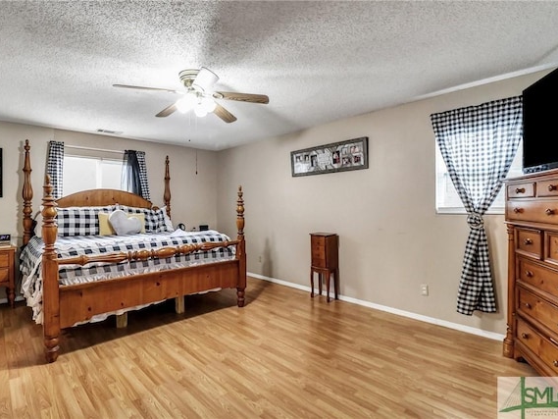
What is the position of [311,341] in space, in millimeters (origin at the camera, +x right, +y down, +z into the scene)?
(294, 1193, 2678)

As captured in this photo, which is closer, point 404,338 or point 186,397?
point 186,397

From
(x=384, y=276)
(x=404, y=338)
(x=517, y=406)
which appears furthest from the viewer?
(x=384, y=276)

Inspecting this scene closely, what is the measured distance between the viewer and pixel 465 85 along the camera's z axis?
2.78 m

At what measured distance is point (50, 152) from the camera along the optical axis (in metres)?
4.14

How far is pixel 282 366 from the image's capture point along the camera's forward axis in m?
2.28

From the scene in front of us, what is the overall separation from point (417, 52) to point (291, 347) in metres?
2.55

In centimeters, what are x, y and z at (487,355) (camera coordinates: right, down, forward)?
(167, 117, 235)

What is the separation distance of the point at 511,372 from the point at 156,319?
10.7 ft

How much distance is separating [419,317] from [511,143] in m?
1.90

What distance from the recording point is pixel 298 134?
4.44 m

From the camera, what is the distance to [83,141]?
452 centimetres

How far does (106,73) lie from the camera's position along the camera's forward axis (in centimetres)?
250

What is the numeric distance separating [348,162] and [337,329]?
1.99 meters

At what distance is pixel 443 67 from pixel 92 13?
250 centimetres

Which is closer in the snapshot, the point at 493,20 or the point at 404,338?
the point at 493,20

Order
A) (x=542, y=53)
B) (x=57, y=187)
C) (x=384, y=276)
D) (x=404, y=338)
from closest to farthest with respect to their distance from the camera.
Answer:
1. (x=542, y=53)
2. (x=404, y=338)
3. (x=384, y=276)
4. (x=57, y=187)

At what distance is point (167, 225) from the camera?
477 centimetres

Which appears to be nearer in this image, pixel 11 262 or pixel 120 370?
pixel 120 370

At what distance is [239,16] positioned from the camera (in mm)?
1745

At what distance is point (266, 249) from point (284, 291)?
3.15 feet

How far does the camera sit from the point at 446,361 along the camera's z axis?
229cm

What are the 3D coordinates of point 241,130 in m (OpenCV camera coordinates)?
(-0.54, -1.17, 4.40)
